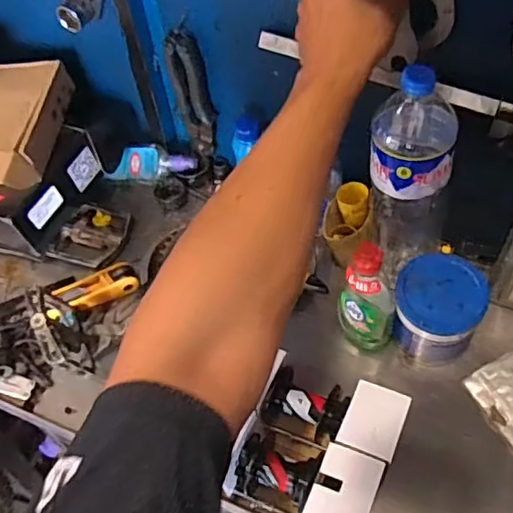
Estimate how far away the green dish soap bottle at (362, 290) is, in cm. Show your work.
Endpoints: (366, 240), (366, 352)
Actual span ≈ 12.9 cm
Span in pixels = 352 - 240 = 112 px
Focal length ≈ 570 px
Depth = focal length · actual span / span in pixels = 570 · 12.9 / 112 = 65.7 cm
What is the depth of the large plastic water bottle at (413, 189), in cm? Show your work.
Endpoints: (413, 65), (393, 289)
Actual span ≈ 25.7 cm
Span in pixels = √((413 - 393)² + (289 - 65)²) = 225 px
Depth = focal length · actual span / span in pixels = 570 · 25.7 / 225 = 65.1 cm
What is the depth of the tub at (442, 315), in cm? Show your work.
Endpoints: (440, 252), (440, 365)
Actual span ≈ 13.3 cm
Span in pixels = 365 - 252 = 113 px
Depth = focal length · actual span / span in pixels = 570 · 13.3 / 113 = 67.1 cm
